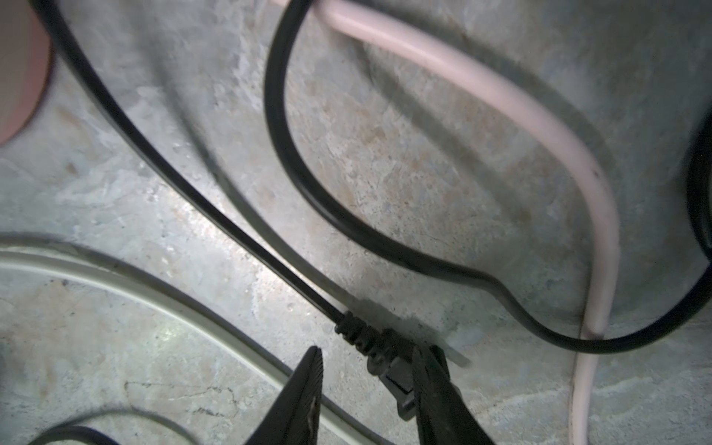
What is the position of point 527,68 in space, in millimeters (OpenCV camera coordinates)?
(53, -45, 80)

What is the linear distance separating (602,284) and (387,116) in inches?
4.02

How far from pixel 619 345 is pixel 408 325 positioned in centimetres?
8.1

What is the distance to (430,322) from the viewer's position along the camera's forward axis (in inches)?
4.29

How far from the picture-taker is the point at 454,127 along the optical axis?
85 millimetres

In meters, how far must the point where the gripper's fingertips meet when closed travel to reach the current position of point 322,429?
0.065

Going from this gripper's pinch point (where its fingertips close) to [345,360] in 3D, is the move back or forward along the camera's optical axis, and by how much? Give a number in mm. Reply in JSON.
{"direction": "forward", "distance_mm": 21}

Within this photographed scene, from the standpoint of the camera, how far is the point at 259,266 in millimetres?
102

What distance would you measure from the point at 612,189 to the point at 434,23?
8.3cm

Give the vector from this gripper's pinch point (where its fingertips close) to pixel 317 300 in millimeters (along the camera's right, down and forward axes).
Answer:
(-19, -20, 8)

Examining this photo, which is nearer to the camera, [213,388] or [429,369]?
[429,369]

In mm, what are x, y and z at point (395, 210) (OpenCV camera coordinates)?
(13, -3, 94)

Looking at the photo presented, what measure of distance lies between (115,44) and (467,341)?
16.5 cm

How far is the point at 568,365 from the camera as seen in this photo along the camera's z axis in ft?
0.376

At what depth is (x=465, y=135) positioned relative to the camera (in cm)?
8.6

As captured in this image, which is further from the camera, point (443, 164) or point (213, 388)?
point (213, 388)

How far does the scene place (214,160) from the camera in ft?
0.295

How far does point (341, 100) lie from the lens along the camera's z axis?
0.083 metres

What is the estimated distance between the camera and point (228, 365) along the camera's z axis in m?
0.118

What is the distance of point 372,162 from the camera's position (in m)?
0.089

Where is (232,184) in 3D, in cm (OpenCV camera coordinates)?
(-4.8, -1.2, 9.2)

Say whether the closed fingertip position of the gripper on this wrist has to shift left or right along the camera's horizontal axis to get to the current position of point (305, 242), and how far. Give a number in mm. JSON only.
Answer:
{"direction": "left", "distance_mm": 23}

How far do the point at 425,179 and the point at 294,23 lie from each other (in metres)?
0.061

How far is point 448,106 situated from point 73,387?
0.208 meters
